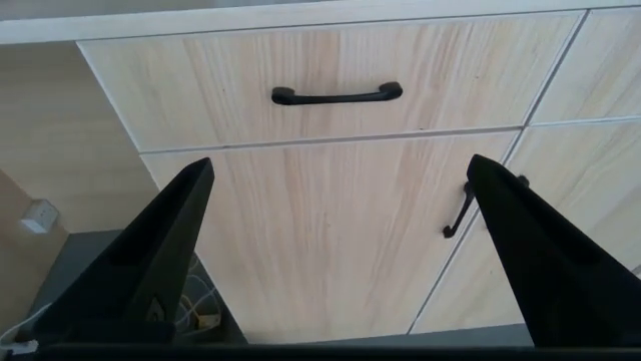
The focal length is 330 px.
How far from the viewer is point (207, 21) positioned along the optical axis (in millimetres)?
277

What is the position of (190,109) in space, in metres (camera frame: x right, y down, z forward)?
(-0.136, -0.073, 0.344)

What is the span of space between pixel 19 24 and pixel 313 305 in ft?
2.746

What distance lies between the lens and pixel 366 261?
727 mm

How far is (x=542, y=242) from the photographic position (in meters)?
0.083

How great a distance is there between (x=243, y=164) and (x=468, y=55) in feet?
0.948

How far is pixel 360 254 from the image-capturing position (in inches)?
27.28

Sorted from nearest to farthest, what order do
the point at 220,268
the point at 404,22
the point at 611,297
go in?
1. the point at 611,297
2. the point at 404,22
3. the point at 220,268

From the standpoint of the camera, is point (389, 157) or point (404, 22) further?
point (389, 157)

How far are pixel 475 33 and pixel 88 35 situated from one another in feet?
1.161

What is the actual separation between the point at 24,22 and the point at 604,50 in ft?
1.905

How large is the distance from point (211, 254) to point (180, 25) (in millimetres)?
432

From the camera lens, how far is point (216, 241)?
56.5 centimetres

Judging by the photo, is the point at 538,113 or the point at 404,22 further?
the point at 538,113

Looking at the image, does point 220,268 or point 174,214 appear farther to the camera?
point 220,268

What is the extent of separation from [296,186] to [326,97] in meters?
0.169

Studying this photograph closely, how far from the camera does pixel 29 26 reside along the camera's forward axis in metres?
0.261

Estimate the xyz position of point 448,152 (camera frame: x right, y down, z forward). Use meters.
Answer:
(0.184, -0.037, 0.470)

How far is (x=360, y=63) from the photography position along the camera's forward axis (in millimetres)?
331

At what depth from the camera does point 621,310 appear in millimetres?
66

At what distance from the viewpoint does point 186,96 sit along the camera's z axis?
0.330 metres

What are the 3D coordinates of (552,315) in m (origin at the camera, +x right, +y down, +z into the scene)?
(0.056, 0.033, 0.079)

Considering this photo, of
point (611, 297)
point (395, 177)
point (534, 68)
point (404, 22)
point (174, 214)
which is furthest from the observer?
point (395, 177)
